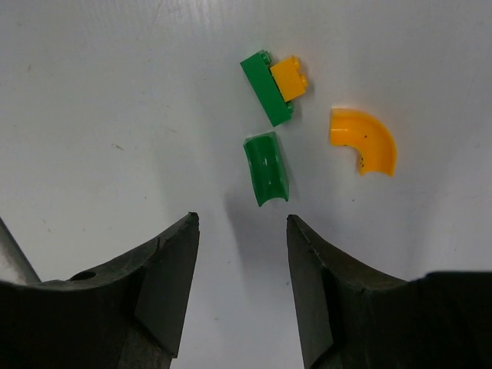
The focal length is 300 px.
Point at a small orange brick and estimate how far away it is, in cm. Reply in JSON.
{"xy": [290, 78], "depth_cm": 12.8}
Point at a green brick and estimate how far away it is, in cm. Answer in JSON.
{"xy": [264, 91], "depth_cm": 13.1}
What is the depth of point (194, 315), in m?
0.23
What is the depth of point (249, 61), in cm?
12.7
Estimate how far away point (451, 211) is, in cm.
16.1
